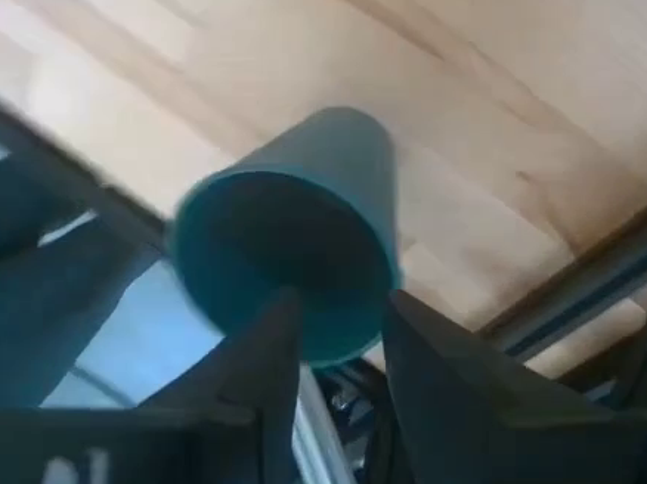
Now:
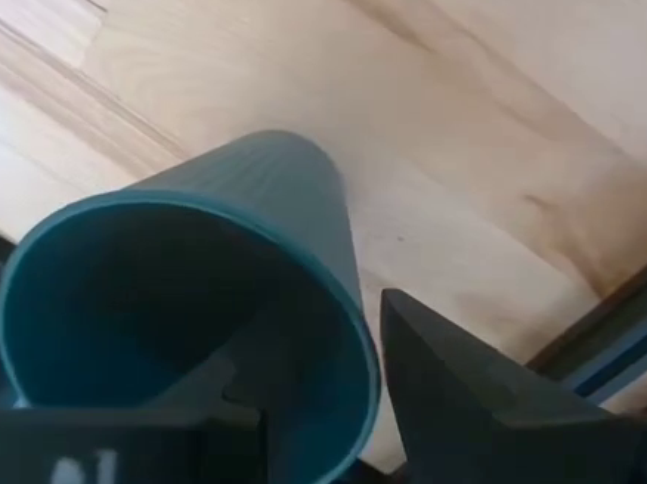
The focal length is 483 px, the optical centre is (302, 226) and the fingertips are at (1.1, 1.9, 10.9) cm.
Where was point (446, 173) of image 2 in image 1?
[455, 153]
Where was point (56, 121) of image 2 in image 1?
[160, 102]
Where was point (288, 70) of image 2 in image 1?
[336, 70]
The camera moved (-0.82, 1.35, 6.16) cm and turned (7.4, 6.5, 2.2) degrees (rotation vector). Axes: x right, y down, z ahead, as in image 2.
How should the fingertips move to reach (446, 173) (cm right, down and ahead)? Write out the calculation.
Same point in image 1: (455, 153)
Lens distortion: small
Corrected for the turn = (455, 153) rotated by (-7.4, -6.5, -2.2) degrees = (394, 213)
Parallax in x = 394 - 446 = -52 px
Pixels from centre = 394 - 302 = 92 px
Depth = (focal length * move right - pixels from centre * move ahead) / parallax = (483 * (-0.82) - 92 * 6.16) / (-52) = (-396.06 - 566.72) / (-52) = -962.78 / (-52) = 18.5 cm
Right of the camera = (x - centre x) * depth / focal length = (446 - 302) * 18.5 / 483 = 5.5 cm
Down from the camera = (y - centre y) * depth / focal length = (173 - 226) * 18.5 / 483 = -2.0 cm
From the fingertips = (right, down, depth) - fingertips = (5.5, -2.0, 18.5) - (1.1, 1.9, 10.9) = (4.4, -3.9, 7.6) cm
Would closing now pinch that exact spot? no
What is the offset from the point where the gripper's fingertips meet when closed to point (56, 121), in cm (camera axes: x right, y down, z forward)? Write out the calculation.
Same point in image 1: (160, 102)
Lens distortion: small
Corrected for the turn = (160, 102) rotated by (-7.4, -6.5, -2.2) degrees = (99, 170)
Parallax in y = 170 - 121 = 49 px
Pixels from centre = 170 - 226 = -56 px
Depth = (focal length * move down - pixels from centre * move ahead) / parallax = (483 * 1.35 - (-56) * 6.16) / 49 = (652.05 - (-344.96)) / 49 = 997.01 / 49 = 20.3 cm
Right of the camera ≈ -10.5 cm
Down from the camera ≈ -4.5 cm
From the fingertips = (right, down, depth) - fingertips = (-10.5, -4.5, 20.3) - (1.1, 1.9, 10.9) = (-11.6, -6.4, 9.4) cm
Would closing now pinch that exact spot? no
